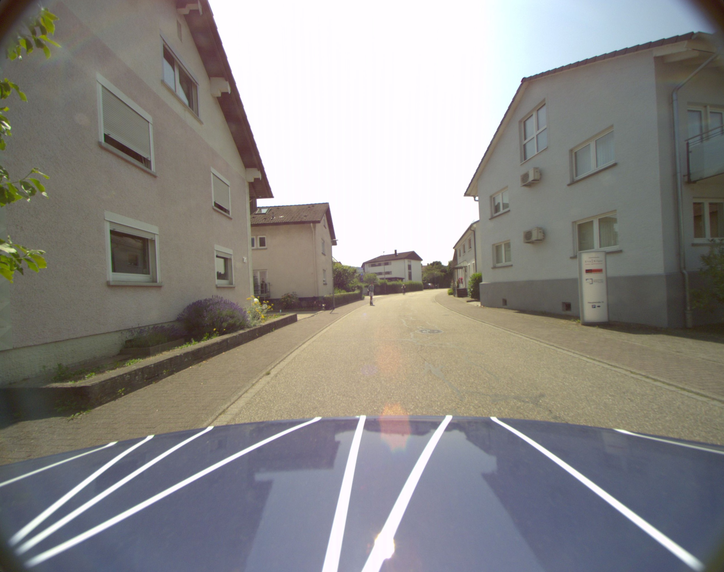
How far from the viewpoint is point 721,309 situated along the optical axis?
22.7 feet

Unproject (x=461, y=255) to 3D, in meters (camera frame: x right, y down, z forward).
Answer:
(11.09, -3.80, 28.68)

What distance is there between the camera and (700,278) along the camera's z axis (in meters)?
7.10

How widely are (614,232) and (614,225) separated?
222 mm

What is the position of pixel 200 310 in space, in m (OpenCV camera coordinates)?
(-4.28, 0.58, 6.67)

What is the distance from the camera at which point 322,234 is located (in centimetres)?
2281

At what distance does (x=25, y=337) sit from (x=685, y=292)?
1400cm

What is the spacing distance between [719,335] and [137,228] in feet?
47.8

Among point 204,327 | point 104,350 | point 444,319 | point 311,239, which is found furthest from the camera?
point 311,239

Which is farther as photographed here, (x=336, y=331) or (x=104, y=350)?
(x=336, y=331)

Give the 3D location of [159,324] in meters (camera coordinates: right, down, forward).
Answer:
(-4.89, 0.86, 6.11)

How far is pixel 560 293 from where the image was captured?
1008cm

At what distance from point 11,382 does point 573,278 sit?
14.2 metres

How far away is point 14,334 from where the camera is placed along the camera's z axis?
353cm

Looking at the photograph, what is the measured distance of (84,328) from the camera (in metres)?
4.44

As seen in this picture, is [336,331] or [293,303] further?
[293,303]

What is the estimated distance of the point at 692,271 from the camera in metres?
7.10

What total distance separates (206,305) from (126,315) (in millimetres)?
1926

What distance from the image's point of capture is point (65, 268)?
4.21 metres

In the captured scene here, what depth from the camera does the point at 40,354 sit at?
381 centimetres

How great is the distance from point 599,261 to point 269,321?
11611 millimetres

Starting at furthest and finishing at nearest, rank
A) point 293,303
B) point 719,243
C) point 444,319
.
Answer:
point 293,303, point 444,319, point 719,243
